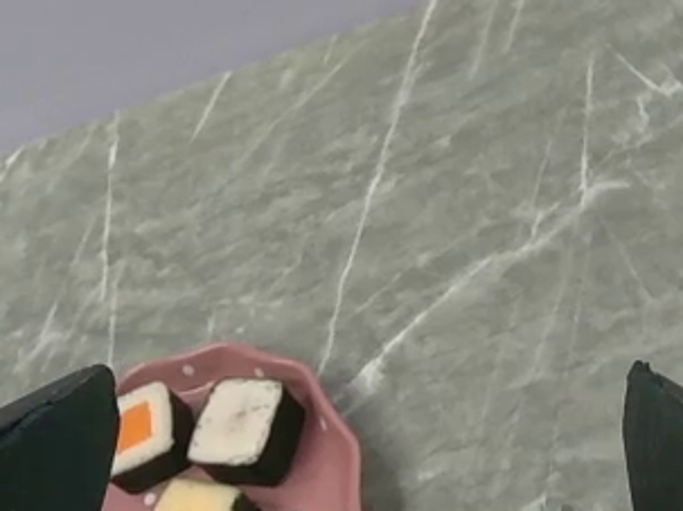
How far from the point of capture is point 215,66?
2.041ft

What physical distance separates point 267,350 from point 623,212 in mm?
186

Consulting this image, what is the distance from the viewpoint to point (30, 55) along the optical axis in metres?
0.627

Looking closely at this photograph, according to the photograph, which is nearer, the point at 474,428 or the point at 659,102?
the point at 474,428

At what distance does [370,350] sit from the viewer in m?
0.419

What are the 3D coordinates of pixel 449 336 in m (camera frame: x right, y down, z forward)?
(0.050, 0.037, 0.404)

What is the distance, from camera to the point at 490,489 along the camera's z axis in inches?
13.76

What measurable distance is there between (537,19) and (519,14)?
0.044 feet

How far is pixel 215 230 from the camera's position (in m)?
0.521

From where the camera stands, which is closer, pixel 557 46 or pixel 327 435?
pixel 327 435

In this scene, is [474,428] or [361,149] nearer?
[474,428]

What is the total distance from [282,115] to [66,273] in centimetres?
16.6

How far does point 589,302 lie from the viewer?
381 mm

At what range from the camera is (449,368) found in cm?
39.3

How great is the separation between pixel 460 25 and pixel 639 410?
435 millimetres

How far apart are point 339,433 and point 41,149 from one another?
1.297 ft

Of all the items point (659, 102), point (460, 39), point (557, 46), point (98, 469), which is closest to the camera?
point (98, 469)

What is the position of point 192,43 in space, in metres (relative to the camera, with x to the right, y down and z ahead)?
(-0.100, -0.143, 0.612)

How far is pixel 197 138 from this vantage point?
586 mm

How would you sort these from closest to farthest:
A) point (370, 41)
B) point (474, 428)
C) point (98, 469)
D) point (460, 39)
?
point (98, 469)
point (474, 428)
point (460, 39)
point (370, 41)

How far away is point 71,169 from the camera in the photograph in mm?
628

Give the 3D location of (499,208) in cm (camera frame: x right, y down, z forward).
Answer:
(7.9, -2.3, 43.8)

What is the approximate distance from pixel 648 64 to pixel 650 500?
0.368 metres
